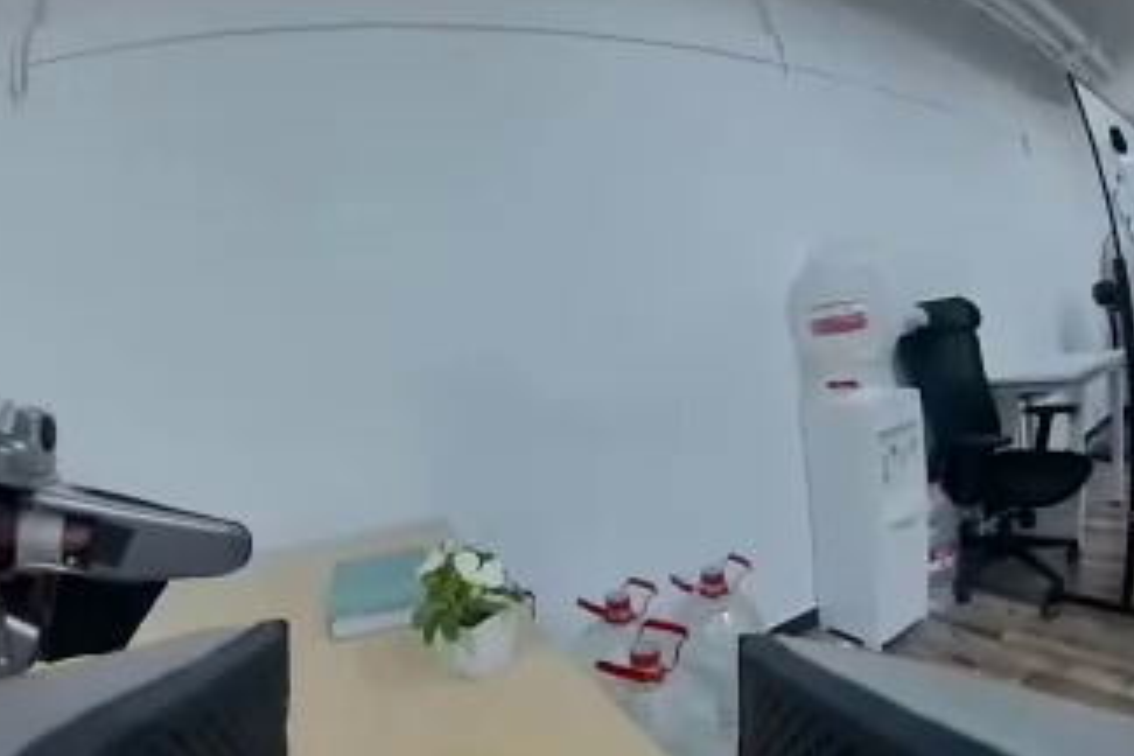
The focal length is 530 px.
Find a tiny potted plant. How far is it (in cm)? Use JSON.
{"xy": [470, 600], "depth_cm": 51.0}
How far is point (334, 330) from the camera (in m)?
1.223
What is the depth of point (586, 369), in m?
1.408
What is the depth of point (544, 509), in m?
1.361
